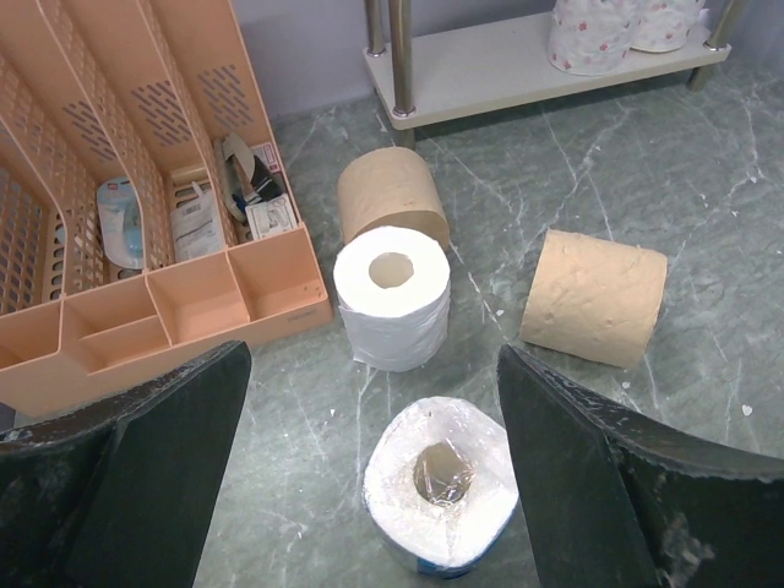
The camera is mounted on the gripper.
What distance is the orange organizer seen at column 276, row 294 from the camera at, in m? Somewhere near 0.548 meters.
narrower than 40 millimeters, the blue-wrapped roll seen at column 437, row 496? Nope
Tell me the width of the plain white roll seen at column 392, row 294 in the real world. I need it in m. 0.100 meters
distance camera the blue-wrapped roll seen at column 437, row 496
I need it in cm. About 31.4 centimeters from the camera.
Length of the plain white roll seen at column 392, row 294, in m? It comes to about 0.143 meters.
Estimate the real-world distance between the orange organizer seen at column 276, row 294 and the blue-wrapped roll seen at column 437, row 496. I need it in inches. approx 12.4 inches
